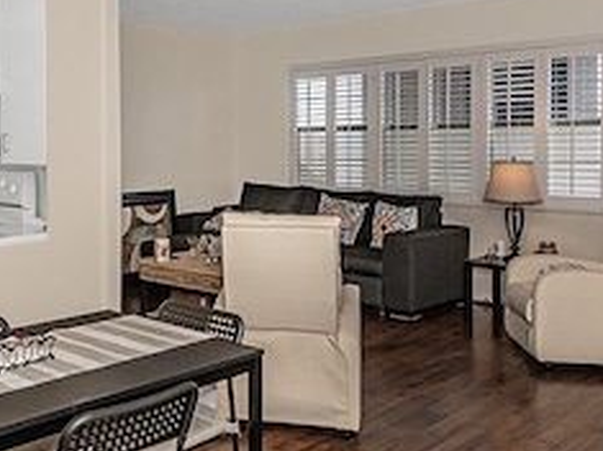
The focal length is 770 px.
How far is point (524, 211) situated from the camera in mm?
6791

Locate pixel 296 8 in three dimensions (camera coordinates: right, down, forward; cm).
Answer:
(-6, -198, 694)

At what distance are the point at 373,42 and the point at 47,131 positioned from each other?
14.9 feet

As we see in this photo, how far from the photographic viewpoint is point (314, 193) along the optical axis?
24.0 feet

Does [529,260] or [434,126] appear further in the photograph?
[434,126]

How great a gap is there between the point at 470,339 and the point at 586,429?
1.72 m

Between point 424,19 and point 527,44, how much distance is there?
3.09 ft

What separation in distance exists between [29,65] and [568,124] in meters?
4.53

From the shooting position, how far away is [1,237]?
3.55 m

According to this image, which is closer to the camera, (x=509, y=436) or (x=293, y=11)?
(x=509, y=436)

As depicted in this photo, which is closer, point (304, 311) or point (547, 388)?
point (304, 311)

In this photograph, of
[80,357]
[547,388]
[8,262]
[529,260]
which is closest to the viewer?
[80,357]

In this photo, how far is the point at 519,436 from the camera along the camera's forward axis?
4.00 meters

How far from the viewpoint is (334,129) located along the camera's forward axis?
779 cm

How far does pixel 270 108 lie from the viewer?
26.8 ft

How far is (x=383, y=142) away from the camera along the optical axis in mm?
7517

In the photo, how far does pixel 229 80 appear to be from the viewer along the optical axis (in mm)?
8363

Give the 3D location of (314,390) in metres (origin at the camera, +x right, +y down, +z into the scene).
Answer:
(0.03, 0.75, 3.76)

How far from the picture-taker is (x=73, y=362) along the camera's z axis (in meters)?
2.13

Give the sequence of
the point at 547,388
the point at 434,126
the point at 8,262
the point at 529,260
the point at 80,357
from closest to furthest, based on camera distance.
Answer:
the point at 80,357 < the point at 8,262 < the point at 547,388 < the point at 529,260 < the point at 434,126

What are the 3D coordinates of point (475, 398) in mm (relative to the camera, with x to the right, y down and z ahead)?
(881, 904, 4537)

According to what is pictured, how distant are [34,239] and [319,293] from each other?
1363mm

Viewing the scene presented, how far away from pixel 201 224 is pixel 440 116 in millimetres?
2430
